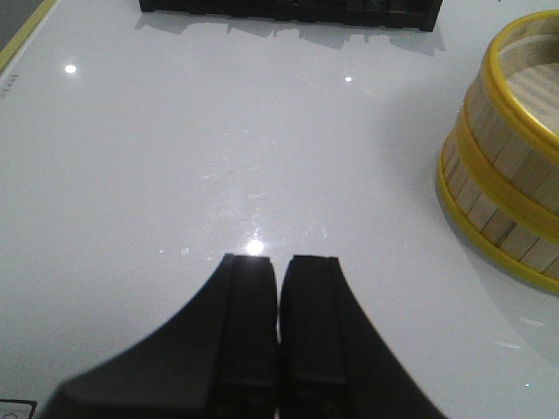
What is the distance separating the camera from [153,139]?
44.2 cm

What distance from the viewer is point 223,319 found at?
8.3 centimetres

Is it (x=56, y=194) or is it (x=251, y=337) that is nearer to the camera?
(x=251, y=337)

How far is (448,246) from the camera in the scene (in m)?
0.374

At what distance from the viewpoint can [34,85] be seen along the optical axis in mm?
491

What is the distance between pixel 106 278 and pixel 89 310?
0.027 metres

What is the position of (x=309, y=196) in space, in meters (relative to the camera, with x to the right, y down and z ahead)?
(0.028, 0.006, 0.403)

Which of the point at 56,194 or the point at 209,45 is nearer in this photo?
the point at 56,194

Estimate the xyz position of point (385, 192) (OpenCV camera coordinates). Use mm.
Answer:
(101, 2, 409)

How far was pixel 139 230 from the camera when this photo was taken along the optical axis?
372mm

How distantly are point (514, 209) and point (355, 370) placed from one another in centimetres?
29.8

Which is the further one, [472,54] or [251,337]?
[472,54]

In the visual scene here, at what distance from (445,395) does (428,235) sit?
5.21 inches

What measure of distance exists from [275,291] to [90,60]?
51.7 cm

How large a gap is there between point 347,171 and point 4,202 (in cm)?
31.7

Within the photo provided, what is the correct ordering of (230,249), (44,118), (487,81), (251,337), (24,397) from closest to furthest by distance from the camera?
(251,337) → (24,397) → (487,81) → (230,249) → (44,118)

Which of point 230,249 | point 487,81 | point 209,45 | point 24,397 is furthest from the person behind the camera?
point 209,45

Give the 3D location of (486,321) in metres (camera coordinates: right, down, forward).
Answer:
(0.159, 0.101, 0.332)

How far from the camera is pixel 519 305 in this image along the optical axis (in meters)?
0.341

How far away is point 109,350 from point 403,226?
259mm

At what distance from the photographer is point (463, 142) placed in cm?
36.2

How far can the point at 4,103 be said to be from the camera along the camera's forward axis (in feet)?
1.543

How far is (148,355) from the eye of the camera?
71mm
